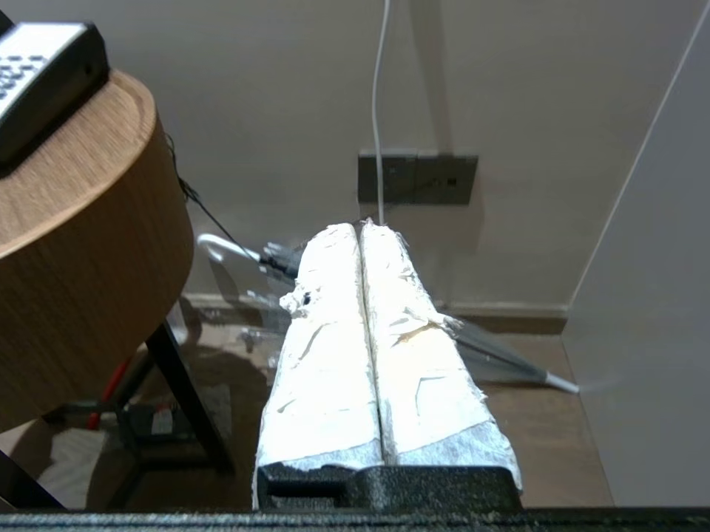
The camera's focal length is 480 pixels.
How far into the scene is the spot at pixel (412, 181), counting from the camera? (Unit: centimeters) Tell me briefly.
Looks like 73.7 cm.

How far away does the spot at pixel (659, 497) sit from the point where this was shot? (Unit: centimeters) Tell me briefly.
65.2 cm.

How far from the camera would you say the spot at pixel (669, 406) is? (Unit: centimeters) Tell me briefly.
62.6 cm from the camera.

Please tell me the depth of the spot at pixel (617, 262) as seen from the camera. (Unit: centimeters) Answer in a sentence.
The camera is 75.6 cm from the spot at pixel (617, 262).

the spot at pixel (668, 131) or the spot at pixel (72, 80) nearer to camera
Tell me briefly.
the spot at pixel (72, 80)

Say the depth of the spot at pixel (487, 360). (Unit: centimeters) Answer in a sentence.
The depth is 87.6 cm.

The spot at pixel (659, 497) and the spot at pixel (669, 406): distance? (Unit: centimeters) Tell me briefly.
About 13.2 cm.

